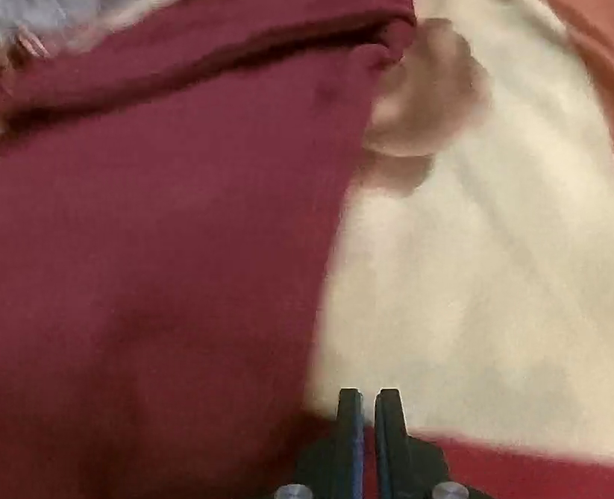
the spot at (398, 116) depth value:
19 centimeters
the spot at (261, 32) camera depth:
24 centimeters
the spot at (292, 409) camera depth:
14 centimeters
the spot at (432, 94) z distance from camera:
19 centimeters
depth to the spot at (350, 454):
9 centimeters
